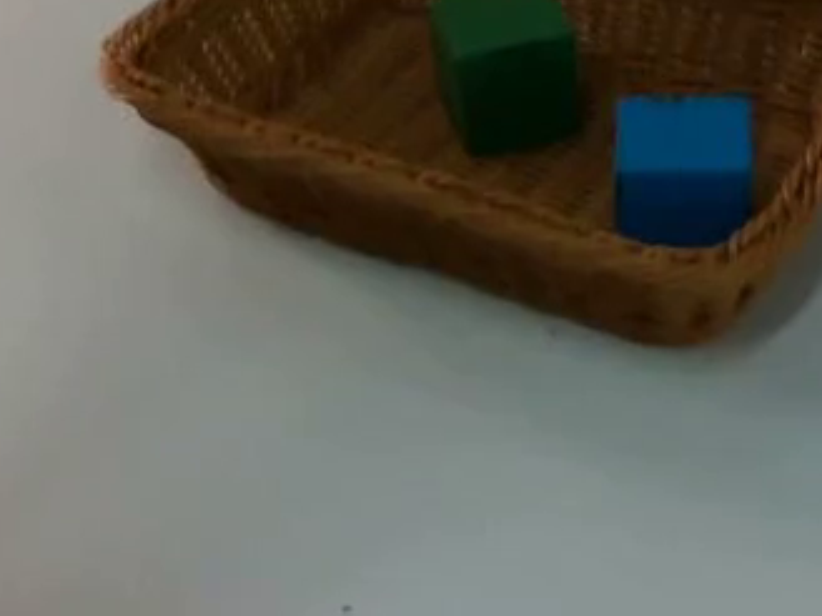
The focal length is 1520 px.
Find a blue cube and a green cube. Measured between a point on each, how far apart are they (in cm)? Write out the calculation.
Blue cube: at (687, 161), depth: about 54.7 cm
Green cube: at (502, 36), depth: about 61.1 cm
Gap in the image plane: about 9.3 cm
Depth gap = 61.1 - 54.7 = 6.4 cm
Distance = sqrt(gap in the image plane^2 + depth gap^2) = sqrt(9.3^2 + 6.4^2) = 11.3 cm
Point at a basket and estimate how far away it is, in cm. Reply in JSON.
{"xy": [286, 61], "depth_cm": 68.2}
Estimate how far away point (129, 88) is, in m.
0.592
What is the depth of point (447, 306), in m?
0.596
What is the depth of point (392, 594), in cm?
50.2
